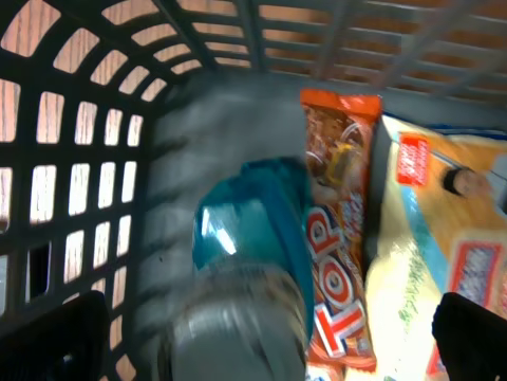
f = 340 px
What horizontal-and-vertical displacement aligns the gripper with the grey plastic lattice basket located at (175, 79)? Left 5.8 centimeters, up 4.0 centimeters.
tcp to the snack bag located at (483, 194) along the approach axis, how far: 10.2 centimeters.
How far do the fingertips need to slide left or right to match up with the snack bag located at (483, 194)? Right 12.2 centimeters.
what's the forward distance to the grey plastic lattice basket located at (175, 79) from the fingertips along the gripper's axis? 15.4 centimeters.
